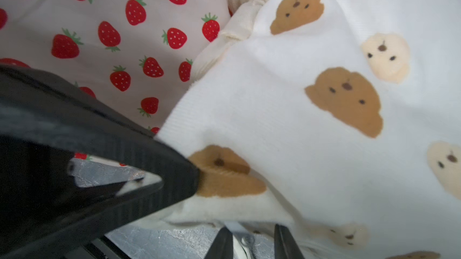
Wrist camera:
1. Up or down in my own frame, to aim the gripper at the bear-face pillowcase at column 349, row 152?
up
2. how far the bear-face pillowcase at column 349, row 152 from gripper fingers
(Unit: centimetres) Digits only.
6.2
